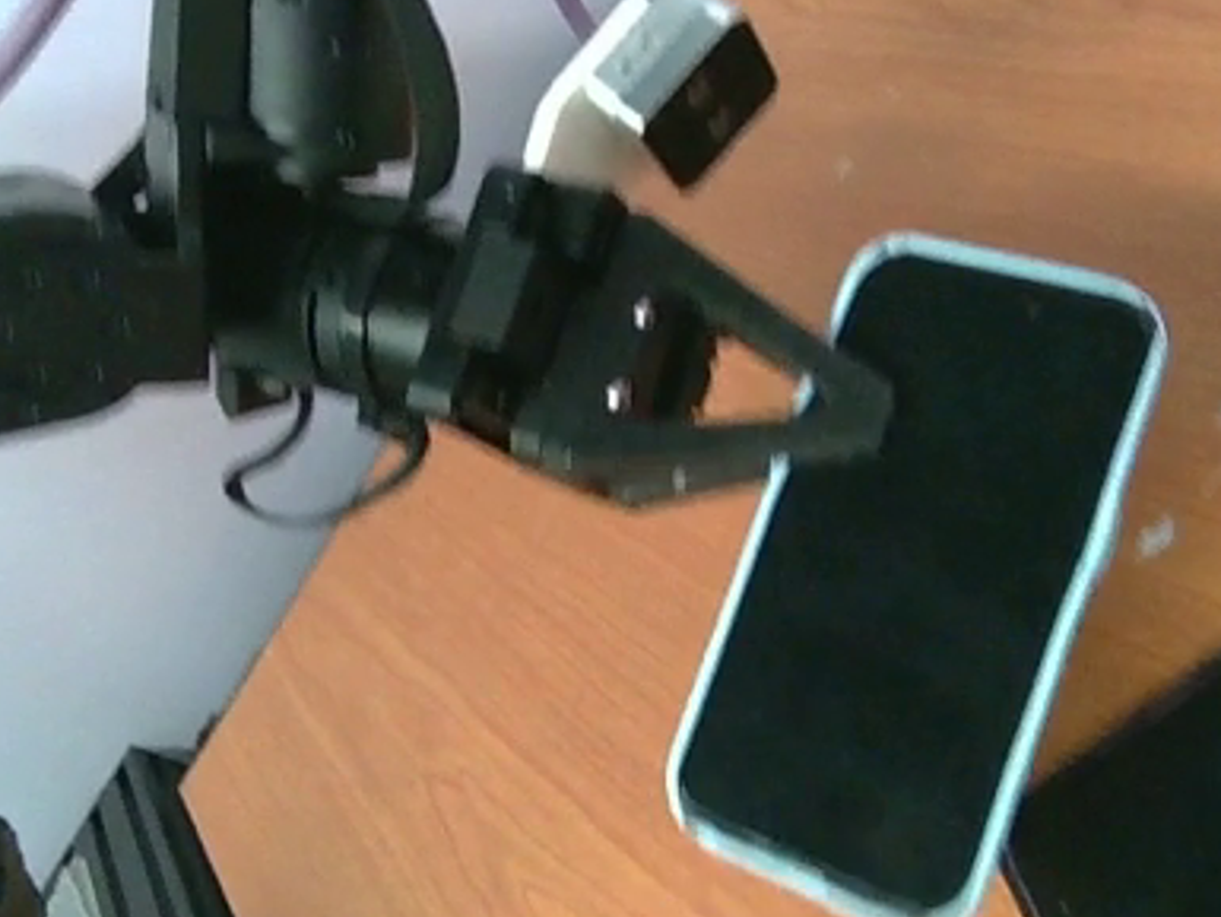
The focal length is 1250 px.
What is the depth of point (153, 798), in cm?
68.0
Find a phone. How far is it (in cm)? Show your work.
Location: (914, 582)
Endpoints: (802, 897), (1031, 261)
Size in the image = sqrt((1031 - 802)^2 + (897 - 261)^2) = 676 px
Real size ≈ 15.4 cm
Distance = focal length * real size / size in the image = 1250 * 15.4 / 676 = 28.5 cm
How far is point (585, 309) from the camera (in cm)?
30.3
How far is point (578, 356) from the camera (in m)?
0.301
